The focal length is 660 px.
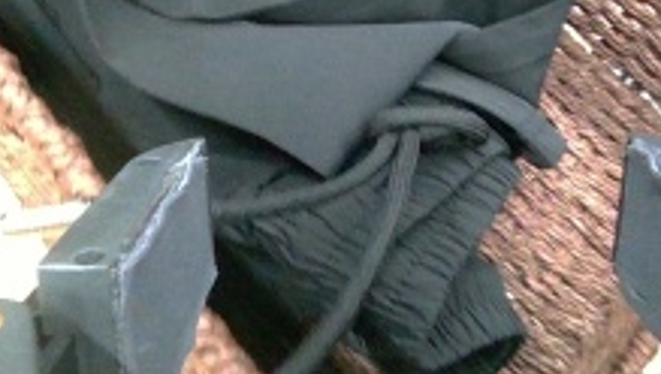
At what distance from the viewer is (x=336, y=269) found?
0.19 meters

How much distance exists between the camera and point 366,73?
21.0 centimetres

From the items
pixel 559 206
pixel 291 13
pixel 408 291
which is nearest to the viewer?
pixel 408 291

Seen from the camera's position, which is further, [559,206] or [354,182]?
[559,206]

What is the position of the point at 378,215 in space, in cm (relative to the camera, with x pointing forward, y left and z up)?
(19.1, -1.4, -0.8)

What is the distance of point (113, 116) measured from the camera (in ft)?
0.71

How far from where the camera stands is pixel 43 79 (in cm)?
24.9

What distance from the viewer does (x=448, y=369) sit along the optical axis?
0.679 feet

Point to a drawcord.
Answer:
(339, 321)

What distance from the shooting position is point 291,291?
0.20 meters

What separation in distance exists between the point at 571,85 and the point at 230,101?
7.72 inches

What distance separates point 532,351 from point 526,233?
0.05 metres

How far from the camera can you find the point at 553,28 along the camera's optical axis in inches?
9.42

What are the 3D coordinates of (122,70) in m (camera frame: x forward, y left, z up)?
(0.199, 0.063, 0.035)

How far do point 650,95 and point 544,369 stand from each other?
0.15m

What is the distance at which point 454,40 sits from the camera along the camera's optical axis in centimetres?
22.7

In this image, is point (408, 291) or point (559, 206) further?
point (559, 206)
